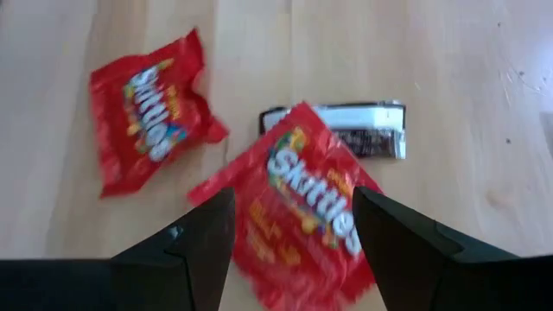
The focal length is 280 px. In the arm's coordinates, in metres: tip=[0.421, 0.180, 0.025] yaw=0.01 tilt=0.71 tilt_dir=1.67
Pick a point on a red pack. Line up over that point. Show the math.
Red pack: at (301, 207)
Spot straight below the gripper: (301, 209)
Offset right in the image ≈ 0.000 m
Offset up in the image ≈ 0.001 m
Image right, in the arm's axes = (cos(yaw), sin(yaw)) = (cos(0.01), sin(0.01)) = (1.000, 0.010)
Image up, in the arm's axes = (-sin(yaw), cos(yaw)) = (-0.010, 1.000)
Move = offset right × image right + offset up × image up = 0.000 × (1.000, 0.010) + 0.001 × (-0.010, 1.000) = (0.000, 0.001) m
New position = tip + move = (0.421, 0.180) + (0.000, 0.001) = (0.421, 0.181) m
Distance to move = √(0.000² + 0.001²) = 0.001 m
Lined up to begin with (within 0.02 m)? 0.001 < 0.02, so yes
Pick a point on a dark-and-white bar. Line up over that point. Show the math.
Dark-and-white bar: at (363, 130)
Spot straight below the gripper: (301, 209)
Offset right in the image ≈ 0.031 m
Offset up in the image ≈ 0.038 m
Image right, in the arm's axes = (cos(yaw), sin(yaw)) = (cos(0.01), sin(0.01)) = (1.000, 0.010)
Image up, in the arm's axes = (-sin(yaw), cos(yaw)) = (-0.010, 1.000)
Move = offset right × image right + offset up × image up = 0.031 × (1.000, 0.010) + 0.038 × (-0.010, 1.000) = (0.031, 0.038) m
New position = tip + move = (0.421, 0.180) + (0.031, 0.038) = (0.452, 0.218) m
Distance to move = √(0.031² + 0.038²) = 0.049 m
Lined up to begin with (within 0.02 m)? 0.049 ≥ 0.02, so no
